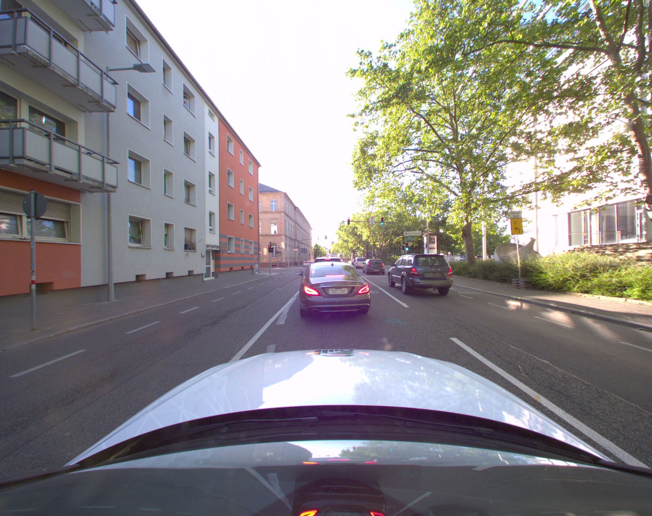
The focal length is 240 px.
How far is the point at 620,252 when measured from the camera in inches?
558

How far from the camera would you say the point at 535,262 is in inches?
435

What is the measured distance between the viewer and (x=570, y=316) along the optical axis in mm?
6399

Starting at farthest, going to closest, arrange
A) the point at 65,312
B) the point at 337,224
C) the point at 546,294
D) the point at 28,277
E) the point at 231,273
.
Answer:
1. the point at 337,224
2. the point at 231,273
3. the point at 546,294
4. the point at 65,312
5. the point at 28,277

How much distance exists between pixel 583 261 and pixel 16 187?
61.6 ft

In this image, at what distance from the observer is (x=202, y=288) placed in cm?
1348

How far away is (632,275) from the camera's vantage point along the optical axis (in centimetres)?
745

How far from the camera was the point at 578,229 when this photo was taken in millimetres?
22606

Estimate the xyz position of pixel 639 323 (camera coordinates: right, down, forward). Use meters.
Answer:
(6.89, 1.46, 5.44)

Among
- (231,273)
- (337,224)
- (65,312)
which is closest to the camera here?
(65,312)

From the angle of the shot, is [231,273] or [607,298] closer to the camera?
[607,298]

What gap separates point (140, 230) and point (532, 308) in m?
15.7

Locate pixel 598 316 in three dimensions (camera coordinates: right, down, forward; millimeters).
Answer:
(6880, 1524, 6276)

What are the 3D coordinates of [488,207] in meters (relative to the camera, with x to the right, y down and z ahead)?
(11.64, -3.56, 17.98)

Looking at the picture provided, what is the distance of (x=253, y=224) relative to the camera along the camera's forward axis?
25.9 m

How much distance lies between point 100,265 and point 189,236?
6185 mm

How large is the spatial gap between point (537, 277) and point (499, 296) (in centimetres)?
209

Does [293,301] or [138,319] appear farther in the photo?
[293,301]

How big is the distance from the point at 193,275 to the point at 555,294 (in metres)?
17.8

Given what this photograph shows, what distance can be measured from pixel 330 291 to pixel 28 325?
24.5 ft

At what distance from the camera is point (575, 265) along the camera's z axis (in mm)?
9201

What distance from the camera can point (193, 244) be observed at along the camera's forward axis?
15010 millimetres
